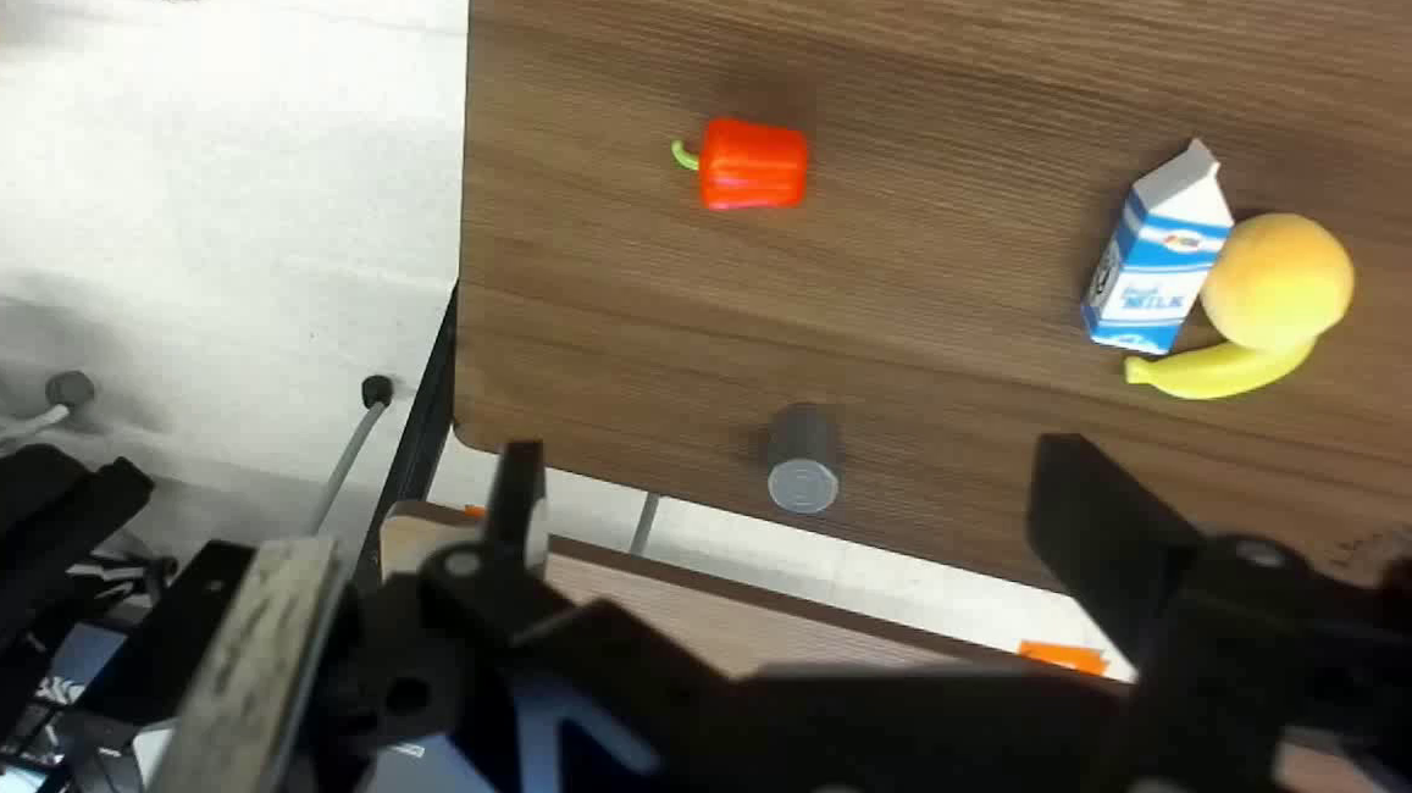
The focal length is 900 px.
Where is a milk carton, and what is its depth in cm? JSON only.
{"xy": [1157, 258], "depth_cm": 43.6}
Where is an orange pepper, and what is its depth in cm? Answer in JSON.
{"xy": [756, 164], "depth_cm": 47.1}
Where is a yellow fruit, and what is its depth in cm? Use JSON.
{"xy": [1280, 281], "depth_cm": 42.1}
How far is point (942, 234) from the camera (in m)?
0.53
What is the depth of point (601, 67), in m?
0.51
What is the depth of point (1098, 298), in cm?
47.8
